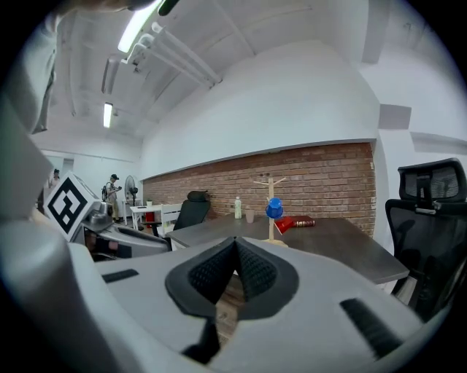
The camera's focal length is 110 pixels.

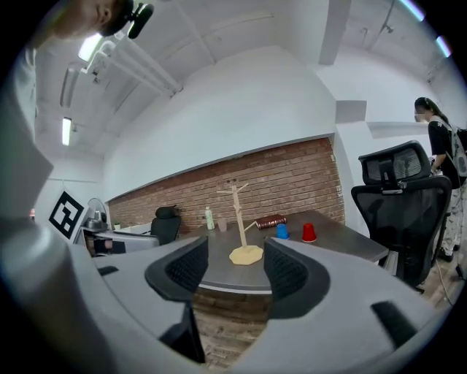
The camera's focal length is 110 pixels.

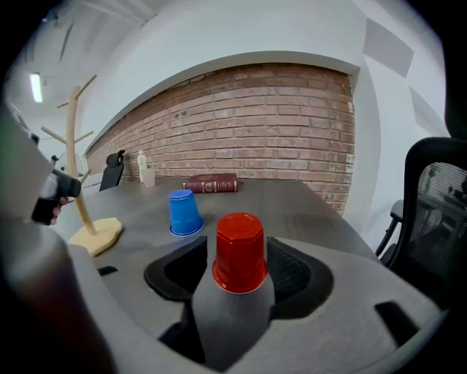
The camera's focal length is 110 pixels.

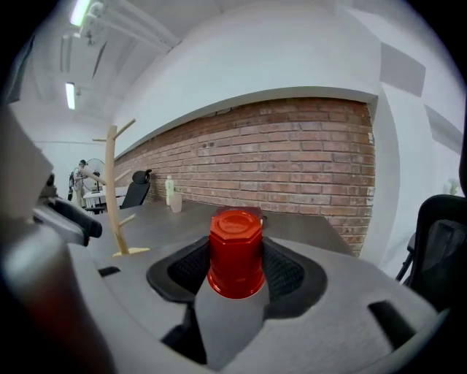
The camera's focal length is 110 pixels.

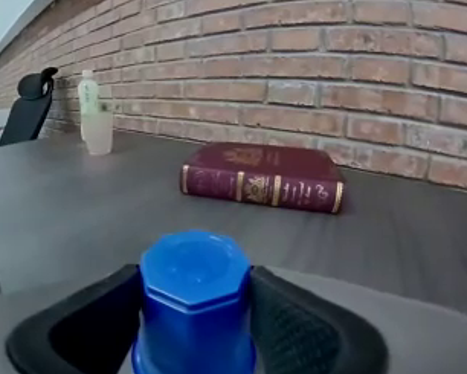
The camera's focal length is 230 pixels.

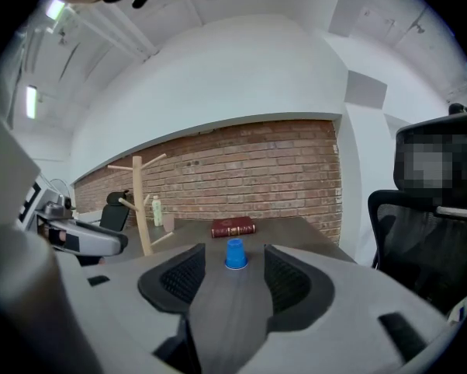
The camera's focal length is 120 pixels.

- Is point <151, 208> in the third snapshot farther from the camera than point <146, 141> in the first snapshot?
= Nope.
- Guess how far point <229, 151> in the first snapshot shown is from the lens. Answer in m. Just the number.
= 1.25
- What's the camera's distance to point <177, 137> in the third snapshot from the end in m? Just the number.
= 0.94
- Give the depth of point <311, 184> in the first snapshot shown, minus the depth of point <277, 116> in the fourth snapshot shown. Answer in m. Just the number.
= 0.32
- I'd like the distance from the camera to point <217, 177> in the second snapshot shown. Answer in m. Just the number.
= 1.23
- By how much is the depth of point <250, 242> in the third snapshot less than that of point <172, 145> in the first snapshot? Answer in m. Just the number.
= 1.96
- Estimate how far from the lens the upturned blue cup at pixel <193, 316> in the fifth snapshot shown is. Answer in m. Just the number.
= 0.08
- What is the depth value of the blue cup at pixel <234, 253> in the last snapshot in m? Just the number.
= 0.32
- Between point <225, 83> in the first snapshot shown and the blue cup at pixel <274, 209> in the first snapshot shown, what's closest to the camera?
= blue cup at pixel <274, 209> in the first snapshot shown
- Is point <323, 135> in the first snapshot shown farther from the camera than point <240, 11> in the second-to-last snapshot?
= Yep.
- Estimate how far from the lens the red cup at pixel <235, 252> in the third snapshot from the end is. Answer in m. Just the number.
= 0.09
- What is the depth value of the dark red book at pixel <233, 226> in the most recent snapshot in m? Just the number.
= 0.57
